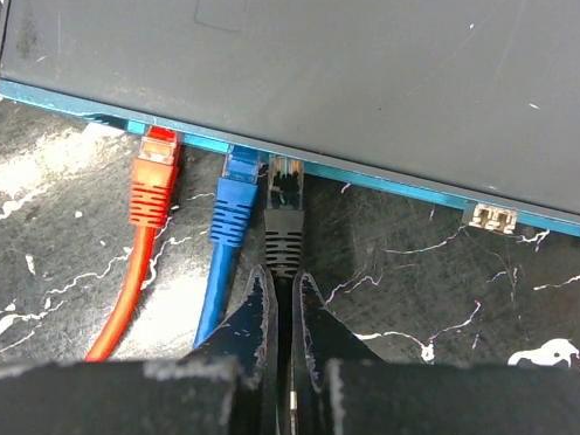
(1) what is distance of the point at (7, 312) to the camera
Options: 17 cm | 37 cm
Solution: 17 cm
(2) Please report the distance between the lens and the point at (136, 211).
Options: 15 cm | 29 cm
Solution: 15 cm
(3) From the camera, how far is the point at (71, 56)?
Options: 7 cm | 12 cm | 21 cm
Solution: 12 cm
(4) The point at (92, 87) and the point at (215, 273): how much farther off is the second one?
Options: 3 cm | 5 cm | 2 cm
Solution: 3 cm
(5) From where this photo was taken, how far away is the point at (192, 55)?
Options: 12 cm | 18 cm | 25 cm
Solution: 12 cm
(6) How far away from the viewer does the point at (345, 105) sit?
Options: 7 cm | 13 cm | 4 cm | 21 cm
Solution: 13 cm
